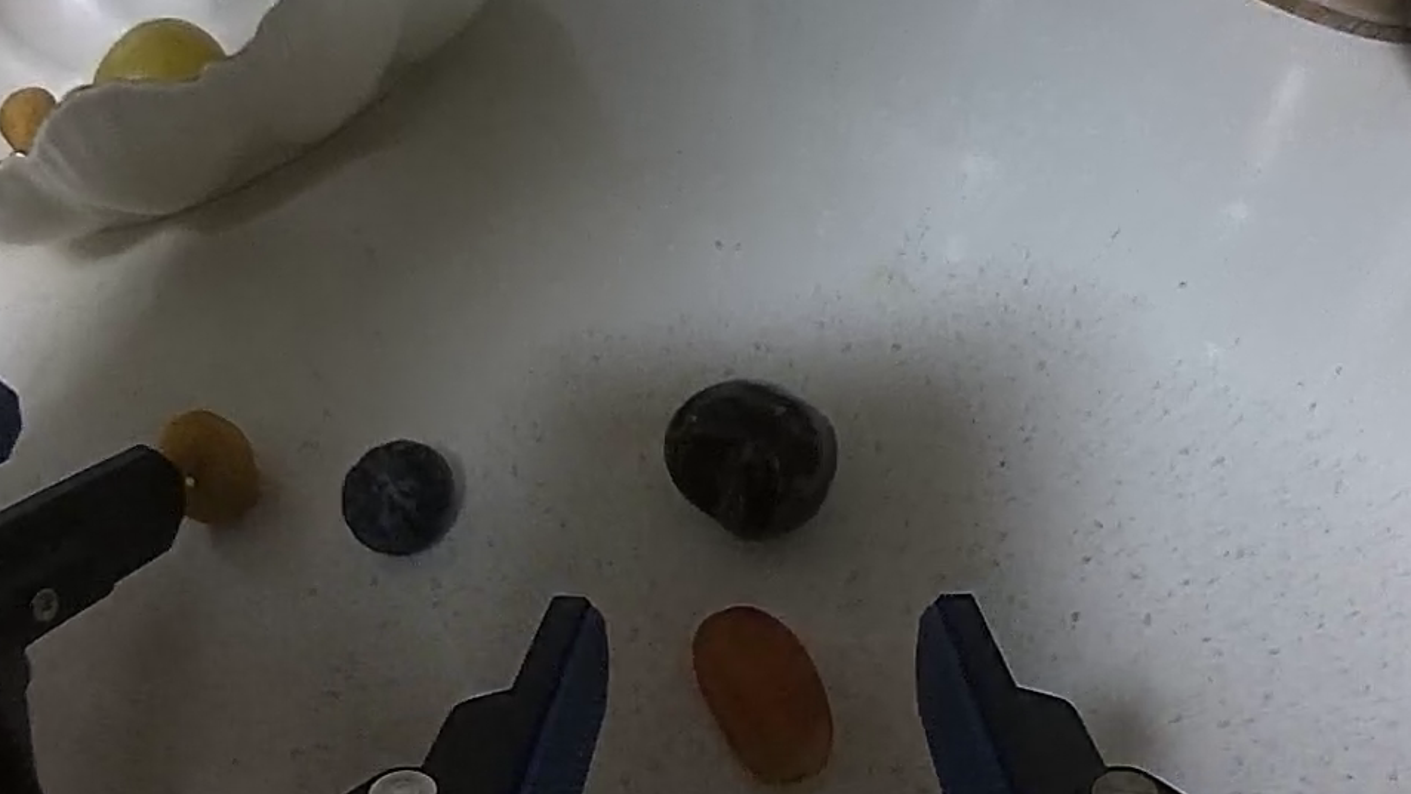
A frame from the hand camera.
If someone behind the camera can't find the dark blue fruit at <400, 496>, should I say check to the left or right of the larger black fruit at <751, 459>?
left

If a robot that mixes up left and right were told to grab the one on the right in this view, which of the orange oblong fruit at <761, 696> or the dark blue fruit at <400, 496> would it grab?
the dark blue fruit

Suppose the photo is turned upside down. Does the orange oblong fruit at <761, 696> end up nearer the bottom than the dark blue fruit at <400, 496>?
no

